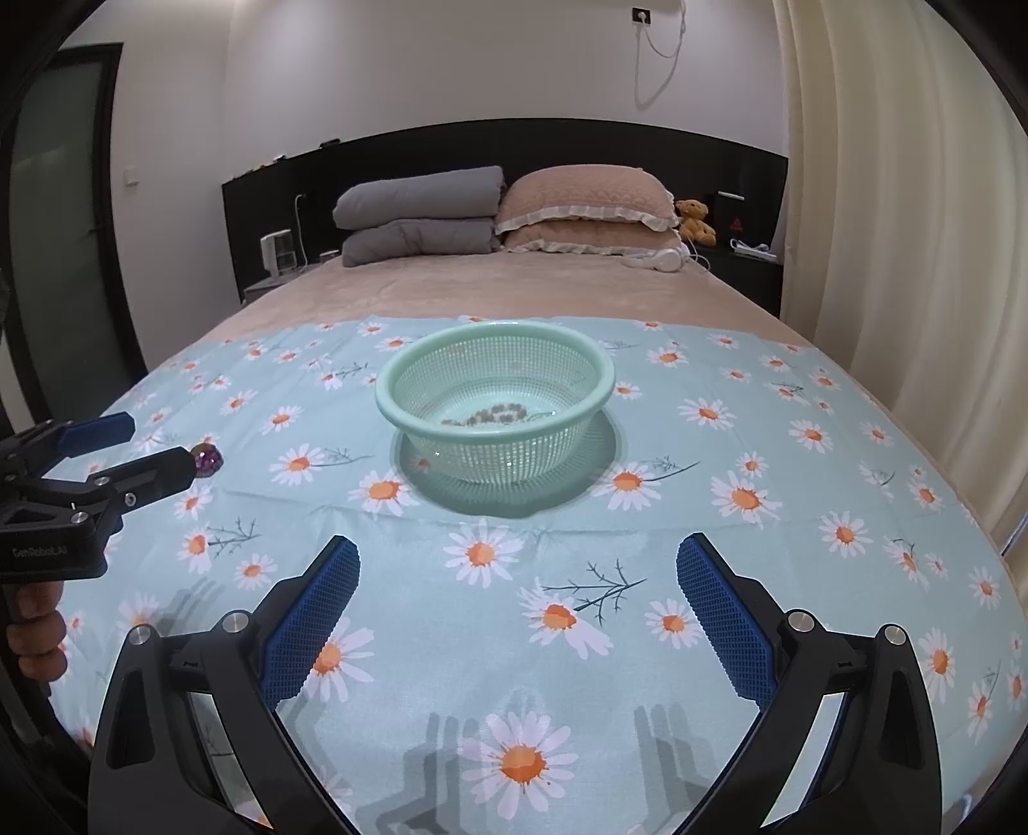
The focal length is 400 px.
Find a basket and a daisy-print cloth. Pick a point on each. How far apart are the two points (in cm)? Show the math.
Basket: at (490, 401), depth ≈ 42.3 cm
Daisy-print cloth: at (512, 674), depth ≈ 19.1 cm
Gap in the image plane ≈ 16.7 cm
Depth gap = 42.3 - 19.1 = 23.2 cm
Straight-line distance = √(gap in the image plane² + depth gap²) = √(16.7² + 23.2²) = 28.6 cm
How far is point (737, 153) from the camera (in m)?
1.29
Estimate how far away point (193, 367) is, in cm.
60.4
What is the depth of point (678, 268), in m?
1.06
